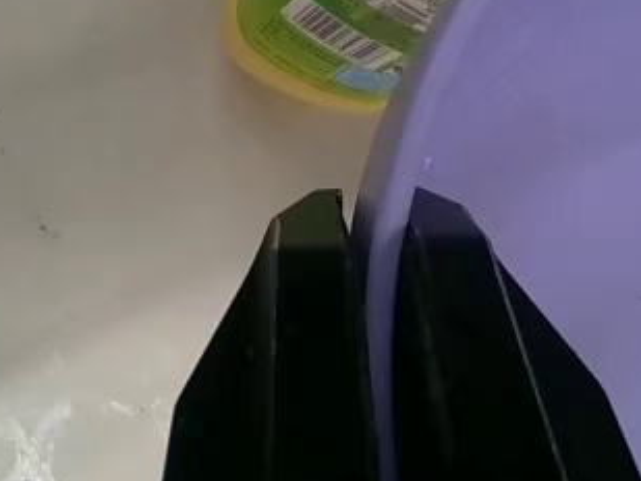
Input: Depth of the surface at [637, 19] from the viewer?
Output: 11.6 cm
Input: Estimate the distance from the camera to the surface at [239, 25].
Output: 23.6 cm
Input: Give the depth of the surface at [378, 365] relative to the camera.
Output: 7.9 cm
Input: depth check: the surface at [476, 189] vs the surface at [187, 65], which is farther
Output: The surface at [187, 65]
